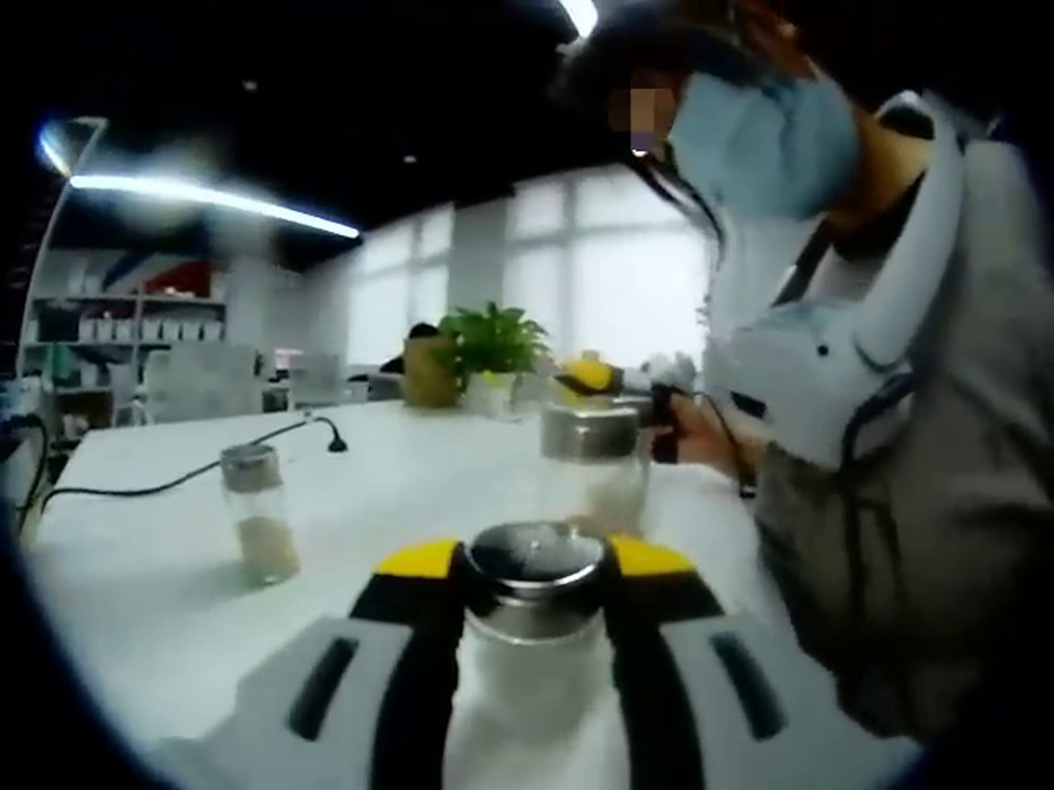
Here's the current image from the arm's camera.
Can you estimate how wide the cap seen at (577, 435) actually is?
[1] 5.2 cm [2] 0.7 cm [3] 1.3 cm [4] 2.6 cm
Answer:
4
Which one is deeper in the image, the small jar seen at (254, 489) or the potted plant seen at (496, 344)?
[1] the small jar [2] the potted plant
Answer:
2
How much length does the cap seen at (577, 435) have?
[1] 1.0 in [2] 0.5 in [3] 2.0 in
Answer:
3
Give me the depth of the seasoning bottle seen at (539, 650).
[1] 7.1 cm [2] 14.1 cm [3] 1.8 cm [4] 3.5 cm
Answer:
2
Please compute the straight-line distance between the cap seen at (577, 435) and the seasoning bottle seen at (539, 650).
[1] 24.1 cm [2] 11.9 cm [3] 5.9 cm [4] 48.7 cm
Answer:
2
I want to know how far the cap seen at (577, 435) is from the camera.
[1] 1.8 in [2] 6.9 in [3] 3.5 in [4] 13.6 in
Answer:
2
